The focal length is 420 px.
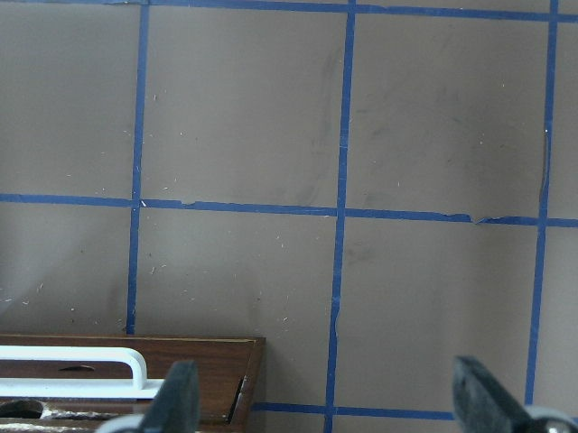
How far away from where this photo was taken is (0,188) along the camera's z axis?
0.50m

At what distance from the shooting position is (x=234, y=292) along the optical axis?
502 mm

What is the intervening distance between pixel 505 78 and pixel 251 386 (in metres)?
0.44

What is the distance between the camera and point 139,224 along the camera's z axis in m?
0.50

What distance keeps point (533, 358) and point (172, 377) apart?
509mm

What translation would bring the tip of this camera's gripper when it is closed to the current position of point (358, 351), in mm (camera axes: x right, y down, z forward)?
(71, 103, 343)

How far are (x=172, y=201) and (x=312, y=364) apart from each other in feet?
0.85

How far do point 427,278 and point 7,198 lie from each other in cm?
51.1

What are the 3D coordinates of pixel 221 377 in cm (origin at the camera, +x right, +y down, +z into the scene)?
(-6.5, 15.3, 40.2)

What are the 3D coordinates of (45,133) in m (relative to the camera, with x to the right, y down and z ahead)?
(-0.291, -0.101, 0.497)

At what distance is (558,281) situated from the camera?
49.8 cm

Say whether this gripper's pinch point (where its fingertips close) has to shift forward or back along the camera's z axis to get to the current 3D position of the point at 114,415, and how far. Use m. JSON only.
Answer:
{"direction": "forward", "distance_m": 0.202}

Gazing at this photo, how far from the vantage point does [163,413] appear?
4.45 inches

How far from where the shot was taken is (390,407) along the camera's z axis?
0.51 meters

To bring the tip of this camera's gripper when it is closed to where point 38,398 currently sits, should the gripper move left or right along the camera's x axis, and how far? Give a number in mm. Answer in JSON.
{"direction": "left", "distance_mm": 235}

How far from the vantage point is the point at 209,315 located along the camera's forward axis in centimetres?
50.3

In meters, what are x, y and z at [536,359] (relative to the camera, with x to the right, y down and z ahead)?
(0.296, 0.170, 0.502)

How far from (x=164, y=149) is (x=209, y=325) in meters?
0.22

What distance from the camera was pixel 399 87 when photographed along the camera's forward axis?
0.49 meters

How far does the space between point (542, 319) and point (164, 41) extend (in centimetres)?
55.7

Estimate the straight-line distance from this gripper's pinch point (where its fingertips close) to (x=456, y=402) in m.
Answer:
0.05

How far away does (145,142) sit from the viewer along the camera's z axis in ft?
1.63
